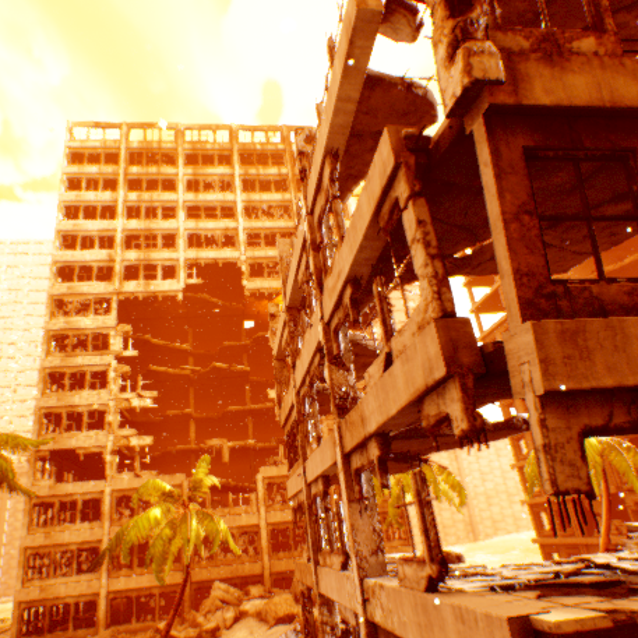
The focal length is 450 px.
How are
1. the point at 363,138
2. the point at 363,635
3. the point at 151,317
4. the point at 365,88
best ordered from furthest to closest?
the point at 151,317
the point at 363,138
the point at 365,88
the point at 363,635

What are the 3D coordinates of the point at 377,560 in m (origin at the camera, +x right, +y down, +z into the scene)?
(1.11, 4.65, 8.28)

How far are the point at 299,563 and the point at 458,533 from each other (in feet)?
225

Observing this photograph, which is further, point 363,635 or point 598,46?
point 363,635

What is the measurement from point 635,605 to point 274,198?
40.0 metres

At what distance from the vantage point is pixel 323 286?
1096cm

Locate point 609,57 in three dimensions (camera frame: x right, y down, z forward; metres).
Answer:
(3.30, -2.96, 5.76)

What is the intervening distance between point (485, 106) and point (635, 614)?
16.4ft

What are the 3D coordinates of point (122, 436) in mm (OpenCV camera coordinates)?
(-13723, 8170, 29387)

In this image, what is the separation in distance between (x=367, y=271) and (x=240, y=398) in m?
37.2

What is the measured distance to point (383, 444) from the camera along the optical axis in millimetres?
7370

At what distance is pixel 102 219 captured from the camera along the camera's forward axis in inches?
1581

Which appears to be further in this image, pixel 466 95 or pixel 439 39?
pixel 439 39

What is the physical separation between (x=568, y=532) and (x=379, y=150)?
37619 millimetres

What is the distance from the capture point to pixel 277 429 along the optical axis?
44458 millimetres

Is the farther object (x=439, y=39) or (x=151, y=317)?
(x=151, y=317)

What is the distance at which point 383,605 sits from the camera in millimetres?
6989

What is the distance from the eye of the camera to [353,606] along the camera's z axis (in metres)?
8.67

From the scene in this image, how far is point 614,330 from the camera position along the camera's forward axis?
452cm

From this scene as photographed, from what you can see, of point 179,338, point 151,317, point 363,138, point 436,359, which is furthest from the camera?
point 179,338

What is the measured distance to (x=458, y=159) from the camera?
244 inches

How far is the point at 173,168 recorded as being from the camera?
40.9 m

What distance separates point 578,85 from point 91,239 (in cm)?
3961
